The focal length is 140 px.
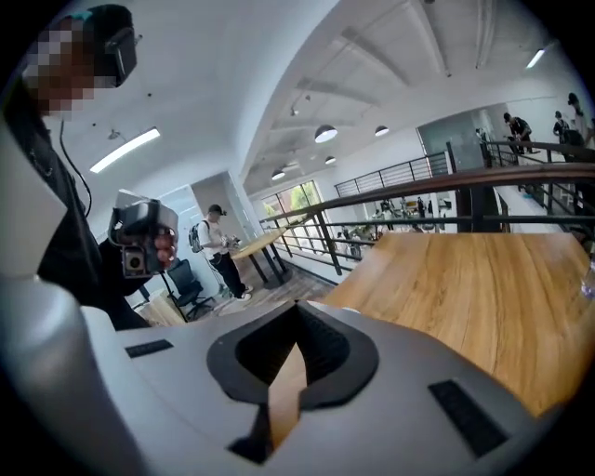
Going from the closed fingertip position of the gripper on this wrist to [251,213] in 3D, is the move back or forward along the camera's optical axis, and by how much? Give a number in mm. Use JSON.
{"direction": "forward", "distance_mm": 1941}

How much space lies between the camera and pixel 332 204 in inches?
35.48

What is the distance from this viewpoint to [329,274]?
1.248 m

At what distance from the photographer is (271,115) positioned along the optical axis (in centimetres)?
86.5

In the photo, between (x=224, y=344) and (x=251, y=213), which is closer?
(x=224, y=344)

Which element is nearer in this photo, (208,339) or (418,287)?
(208,339)

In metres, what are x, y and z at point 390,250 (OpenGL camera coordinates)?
(0.323, -0.046, -0.436)

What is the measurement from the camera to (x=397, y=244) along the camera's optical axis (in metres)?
0.447

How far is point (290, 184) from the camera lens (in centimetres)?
344.8

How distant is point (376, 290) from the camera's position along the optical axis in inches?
12.65

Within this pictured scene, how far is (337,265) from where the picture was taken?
1.209 meters

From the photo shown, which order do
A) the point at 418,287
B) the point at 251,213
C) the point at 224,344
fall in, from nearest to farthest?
the point at 224,344 → the point at 418,287 → the point at 251,213

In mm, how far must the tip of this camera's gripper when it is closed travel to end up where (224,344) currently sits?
60

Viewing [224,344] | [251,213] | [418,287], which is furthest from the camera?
[251,213]

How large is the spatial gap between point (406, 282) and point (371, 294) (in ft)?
0.314

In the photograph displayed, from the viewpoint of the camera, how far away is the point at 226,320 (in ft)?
0.238

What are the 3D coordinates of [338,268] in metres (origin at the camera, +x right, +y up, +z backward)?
(0.362, -0.273, -1.202)

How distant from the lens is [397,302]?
0.259 metres

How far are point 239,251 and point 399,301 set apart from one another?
1464 millimetres

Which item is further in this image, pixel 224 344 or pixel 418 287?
pixel 418 287

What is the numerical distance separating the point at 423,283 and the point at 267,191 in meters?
3.370

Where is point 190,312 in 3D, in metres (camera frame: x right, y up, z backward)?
(-1.482, -1.038, -1.518)

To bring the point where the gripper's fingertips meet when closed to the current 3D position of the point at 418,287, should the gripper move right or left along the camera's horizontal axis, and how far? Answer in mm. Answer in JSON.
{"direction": "right", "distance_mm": 289}

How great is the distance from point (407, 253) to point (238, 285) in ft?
5.651

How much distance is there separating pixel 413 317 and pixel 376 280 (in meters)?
0.147

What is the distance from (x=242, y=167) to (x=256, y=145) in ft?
1.673

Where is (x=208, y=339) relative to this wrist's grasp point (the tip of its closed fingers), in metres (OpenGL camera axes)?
(-0.037, 0.002, 0.053)
